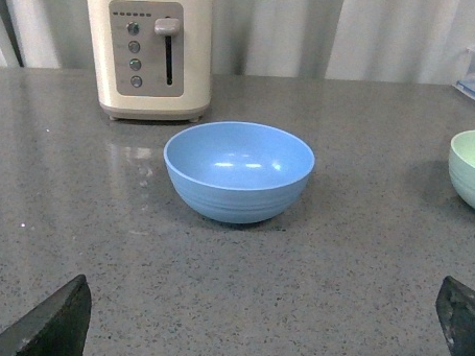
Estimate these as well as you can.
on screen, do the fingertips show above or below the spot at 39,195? Below.
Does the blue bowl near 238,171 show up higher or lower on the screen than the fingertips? Higher.
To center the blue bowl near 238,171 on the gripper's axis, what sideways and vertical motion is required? Right 1.0 centimeters, down 12.1 centimeters.
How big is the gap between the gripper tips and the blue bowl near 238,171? 34.3 centimeters.
